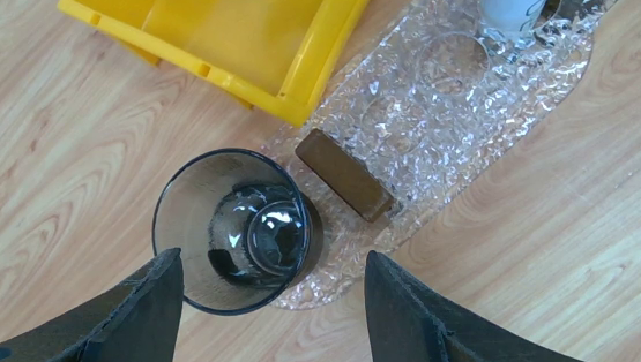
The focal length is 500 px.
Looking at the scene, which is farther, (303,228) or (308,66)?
(308,66)

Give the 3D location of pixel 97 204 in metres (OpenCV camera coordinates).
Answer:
(-0.179, 0.019, 0.386)

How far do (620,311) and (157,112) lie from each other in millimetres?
343

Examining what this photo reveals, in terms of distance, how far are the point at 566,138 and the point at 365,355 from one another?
189 mm

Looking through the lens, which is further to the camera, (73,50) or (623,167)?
(73,50)

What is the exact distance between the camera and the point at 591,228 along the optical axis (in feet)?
1.038

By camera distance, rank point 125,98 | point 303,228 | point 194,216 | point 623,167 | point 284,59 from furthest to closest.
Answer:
point 125,98 → point 284,59 → point 623,167 → point 194,216 → point 303,228

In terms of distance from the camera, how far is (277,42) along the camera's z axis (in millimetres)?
373

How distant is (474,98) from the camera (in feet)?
1.107

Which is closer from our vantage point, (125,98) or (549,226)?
(549,226)

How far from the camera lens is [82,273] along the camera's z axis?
14.99 inches

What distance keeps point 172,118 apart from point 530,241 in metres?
0.268

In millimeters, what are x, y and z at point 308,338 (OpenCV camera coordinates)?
(-9, 109, 340)

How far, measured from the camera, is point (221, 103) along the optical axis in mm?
377

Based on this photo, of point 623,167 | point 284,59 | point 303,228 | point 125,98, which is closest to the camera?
point 303,228

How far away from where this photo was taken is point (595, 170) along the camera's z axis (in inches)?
12.63

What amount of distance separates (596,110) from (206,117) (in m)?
0.263

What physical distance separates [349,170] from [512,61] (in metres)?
0.147

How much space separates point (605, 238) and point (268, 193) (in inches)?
8.15

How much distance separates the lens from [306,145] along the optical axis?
273 mm

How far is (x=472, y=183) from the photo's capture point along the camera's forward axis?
0.334 metres

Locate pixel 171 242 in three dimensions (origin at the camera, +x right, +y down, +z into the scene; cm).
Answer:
(-7.9, 3.3, 25.6)

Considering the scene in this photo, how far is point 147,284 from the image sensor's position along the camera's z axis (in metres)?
0.107
